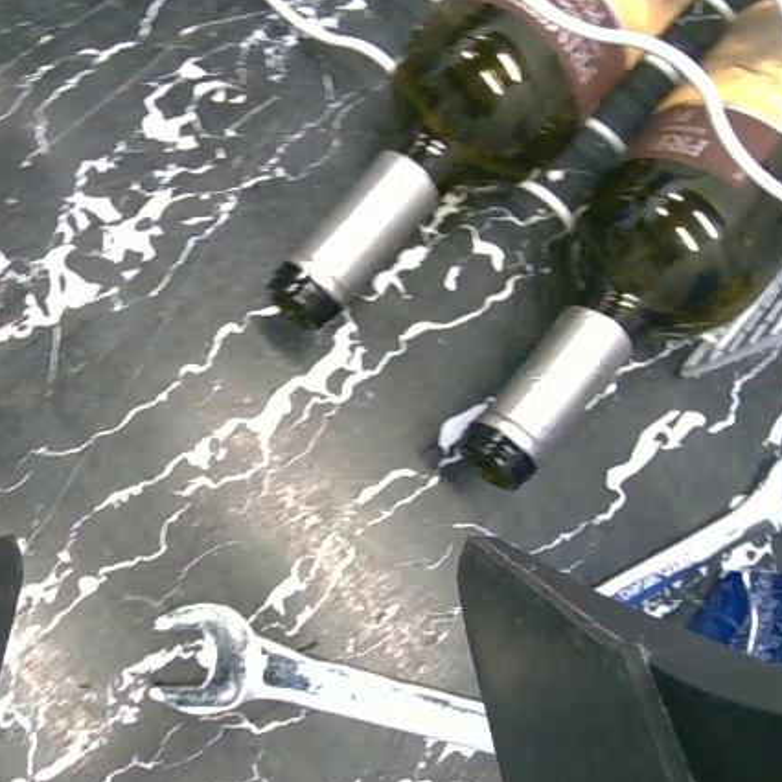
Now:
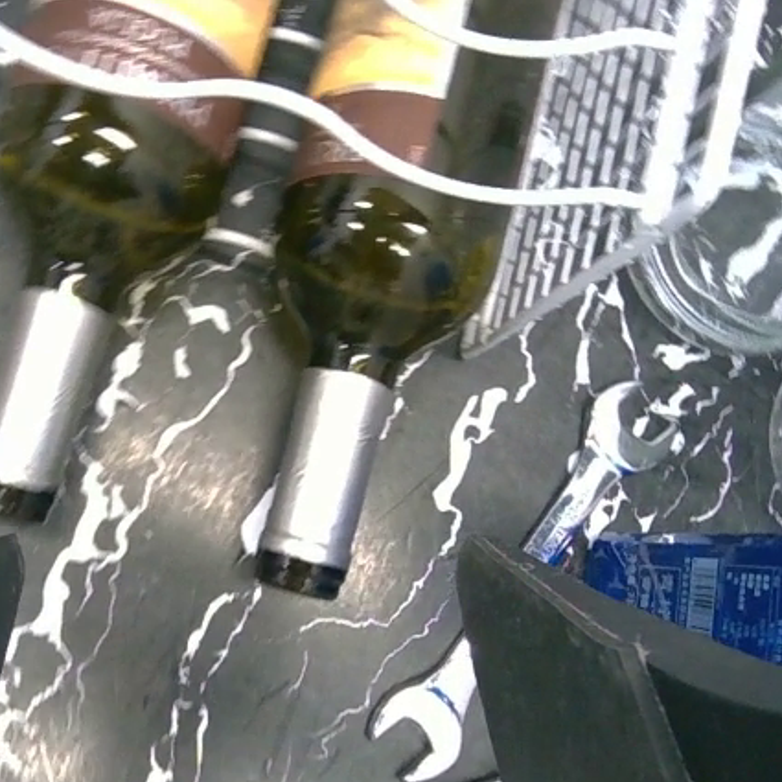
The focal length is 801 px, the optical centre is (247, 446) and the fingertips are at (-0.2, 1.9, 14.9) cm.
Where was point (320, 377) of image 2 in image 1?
[583, 314]
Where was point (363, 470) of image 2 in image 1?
[584, 400]
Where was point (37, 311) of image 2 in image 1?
[393, 167]
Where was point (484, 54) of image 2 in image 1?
out of view
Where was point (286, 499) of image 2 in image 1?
[514, 394]
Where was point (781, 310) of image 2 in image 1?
out of view
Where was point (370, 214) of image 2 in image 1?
[679, 206]
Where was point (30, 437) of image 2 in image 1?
[345, 258]
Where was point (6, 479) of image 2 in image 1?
[316, 278]
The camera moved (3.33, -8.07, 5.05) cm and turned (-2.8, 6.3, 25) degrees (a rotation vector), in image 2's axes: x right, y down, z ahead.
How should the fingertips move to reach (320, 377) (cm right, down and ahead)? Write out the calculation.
In image 1: (583, 314)
Lens distortion: small
With the camera's turn undone = (583, 314) rotated by (2.8, -6.3, -25) degrees = (398, 171)
Shift in y = 171 - 377 = -206 px
Pixels from centre = 171 - 446 = -275 px
Depth = (focal length * move down - pixels from centre * move ahead) / shift = (801 * (-8.07) - (-275) * 5.05) / (-206) = (-6464.07 - (-1388.75)) / (-206) = -5075.32 / (-206) = 24.6 cm
Right of the camera = (x - centre x) * depth / focal length = (320 - 247) * 24.6 / 801 = 2.2 cm
Down from the camera = (y - centre y) * depth / focal length = (377 - 446) * 24.6 / 801 = -2.1 cm
From the fingertips = (right, down, depth) - fingertips = (2.2, -2.1, 24.6) - (-0.2, 1.9, 14.9) = (2.4, -4.0, 9.7) cm
Between the fingers? no
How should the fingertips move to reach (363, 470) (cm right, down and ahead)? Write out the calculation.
In image 1: (584, 400)
Lens distortion: small
With the camera's turn undone = (584, 400) rotated by (2.8, -6.3, -25) degrees = (432, 248)
Shift in y = 248 - 470 = -222 px
Pixels from centre = 248 - 446 = -198 px
Depth = (focal length * move down - pixels from centre * move ahead) / shift = (801 * (-8.07) - (-198) * 5.05) / (-222) = (-6464.07 - (-999.9)) / (-222) = -5464.17 / (-222) = 24.6 cm
Right of the camera = (x - centre x) * depth / focal length = (363 - 247) * 24.6 / 801 = 3.6 cm
Down from the camera = (y - centre y) * depth / focal length = (470 - 446) * 24.6 / 801 = 0.7 cm
From the fingertips = (right, down, depth) - fingertips = (3.6, 0.7, 24.6) - (-0.2, 1.9, 14.9) = (3.8, -1.2, 9.7) cm
Between the fingers? no
